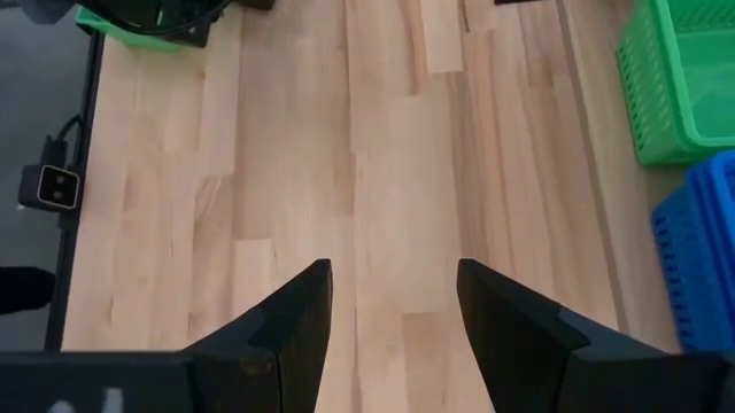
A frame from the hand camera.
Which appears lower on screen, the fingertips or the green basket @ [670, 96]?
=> The fingertips
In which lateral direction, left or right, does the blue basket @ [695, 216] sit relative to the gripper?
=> Right
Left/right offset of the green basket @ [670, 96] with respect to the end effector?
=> 148 mm right
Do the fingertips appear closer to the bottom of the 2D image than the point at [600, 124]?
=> Yes
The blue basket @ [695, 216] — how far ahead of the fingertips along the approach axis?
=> 71 mm
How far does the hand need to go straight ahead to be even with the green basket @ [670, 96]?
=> 105 mm
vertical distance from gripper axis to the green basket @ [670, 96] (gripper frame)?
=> 43 mm up
